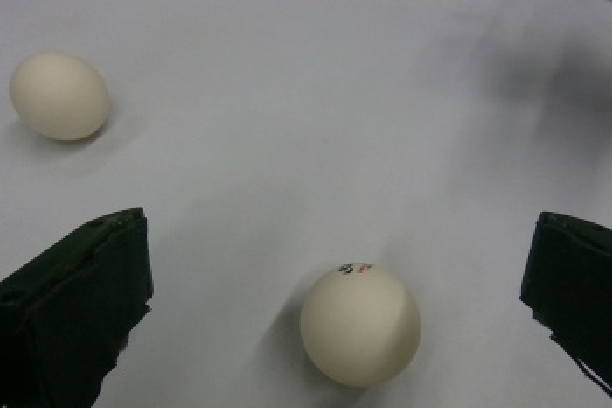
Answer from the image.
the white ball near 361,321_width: 3.8 centimeters.
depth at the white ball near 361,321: 11.3 centimeters.
